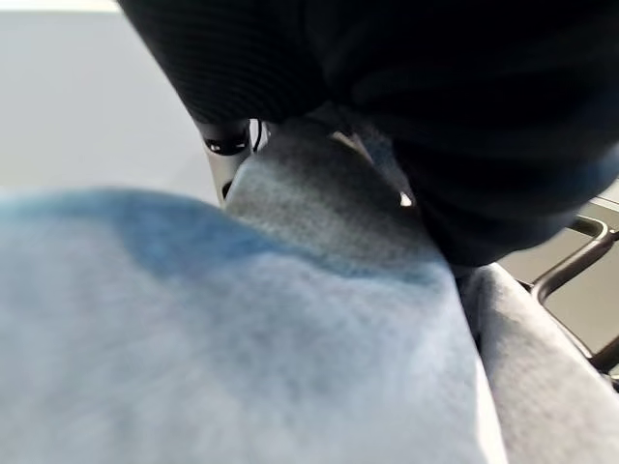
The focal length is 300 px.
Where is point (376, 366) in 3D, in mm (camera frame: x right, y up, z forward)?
(12, -23, 59)

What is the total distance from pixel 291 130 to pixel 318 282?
0.165 feet

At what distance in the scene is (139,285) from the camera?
6.2cm

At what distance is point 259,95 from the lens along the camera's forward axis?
8.1 cm

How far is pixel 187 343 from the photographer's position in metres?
0.057

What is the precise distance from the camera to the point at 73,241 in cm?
6.4

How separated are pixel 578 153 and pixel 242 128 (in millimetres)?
93

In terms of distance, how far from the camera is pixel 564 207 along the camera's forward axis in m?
0.061

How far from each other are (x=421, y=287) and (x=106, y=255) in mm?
71

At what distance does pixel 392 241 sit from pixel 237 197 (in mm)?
46

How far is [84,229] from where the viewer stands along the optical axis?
0.218ft

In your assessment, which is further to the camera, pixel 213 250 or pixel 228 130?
pixel 228 130

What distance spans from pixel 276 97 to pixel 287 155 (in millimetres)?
15

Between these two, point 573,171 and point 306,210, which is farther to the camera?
point 306,210

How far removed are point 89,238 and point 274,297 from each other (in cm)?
4.2

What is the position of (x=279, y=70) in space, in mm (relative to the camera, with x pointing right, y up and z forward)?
(-9, 43, 74)

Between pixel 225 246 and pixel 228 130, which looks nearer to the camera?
pixel 225 246

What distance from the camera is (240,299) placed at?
0.063 meters

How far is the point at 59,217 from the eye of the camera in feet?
0.218

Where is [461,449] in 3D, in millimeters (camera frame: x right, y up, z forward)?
(27, -37, 56)

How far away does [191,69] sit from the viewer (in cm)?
7.5
